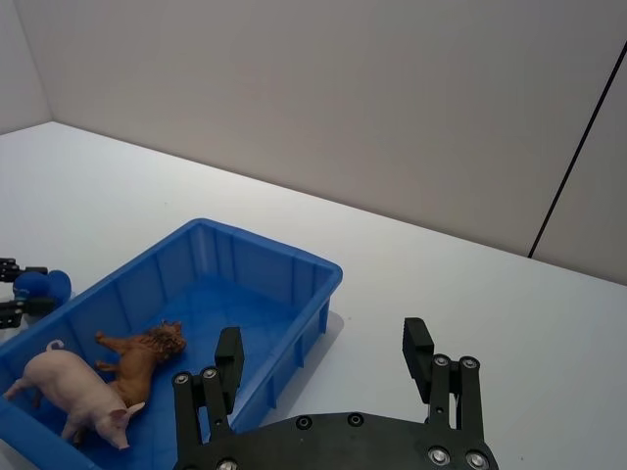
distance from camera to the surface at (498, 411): 32.5 centimetres
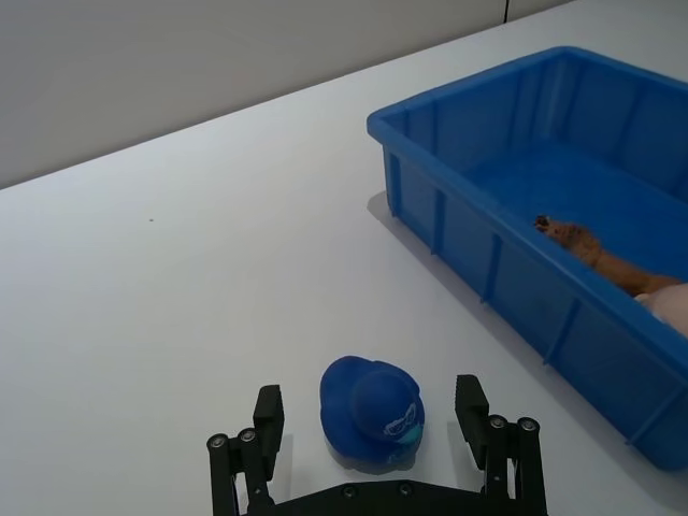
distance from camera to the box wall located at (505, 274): 20.1 centimetres
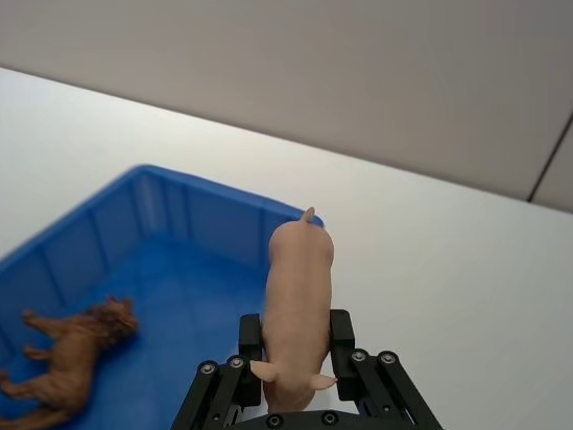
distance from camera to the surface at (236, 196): 33.1 centimetres
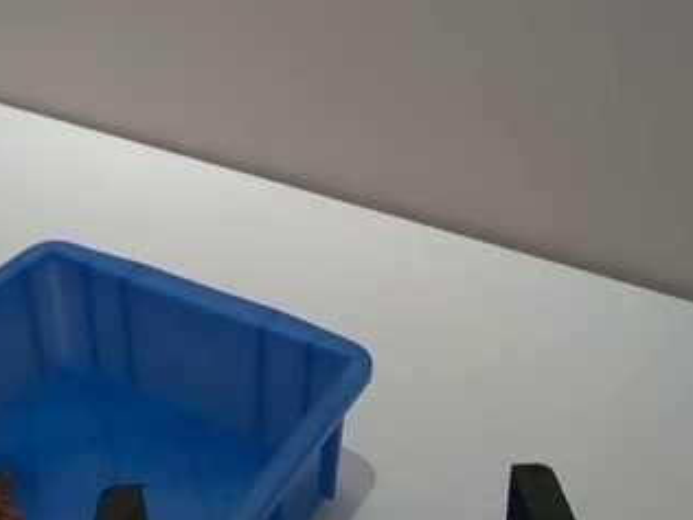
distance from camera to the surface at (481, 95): 53.3 centimetres
